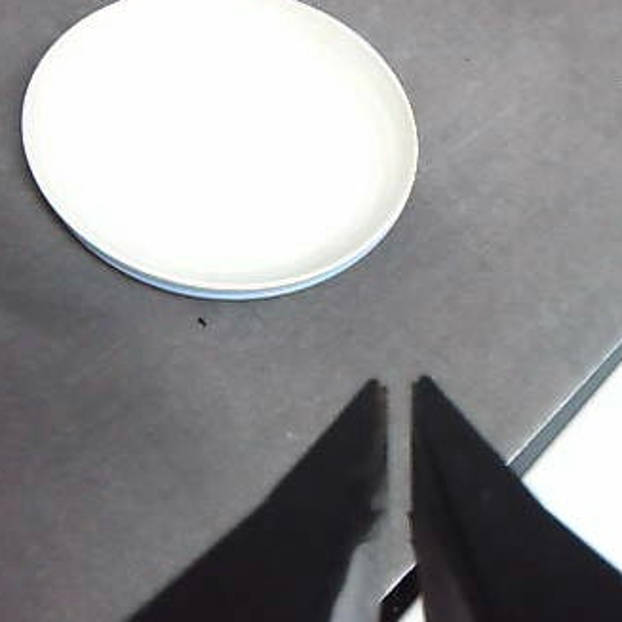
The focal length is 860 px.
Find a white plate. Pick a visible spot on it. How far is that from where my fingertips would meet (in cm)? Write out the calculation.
Where the fingertips would meet: pixel (407, 404), depth ≈ 12.3 cm
White plate: pixel (219, 134), depth ≈ 47.6 cm
Ahead = object depth - fingertip depth = 47.6 - 12.3 = 35.3 cm
Right of the fingertips ≈ -10.1 cm
Down from the fingertips ≈ -6.4 cm
Distance = √(ahead² + right² + down²) = √(35.3² + (-10.1)² + (-6.4)²) = 37.3 cm
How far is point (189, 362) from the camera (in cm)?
41.7
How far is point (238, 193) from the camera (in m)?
0.459
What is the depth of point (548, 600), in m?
0.071
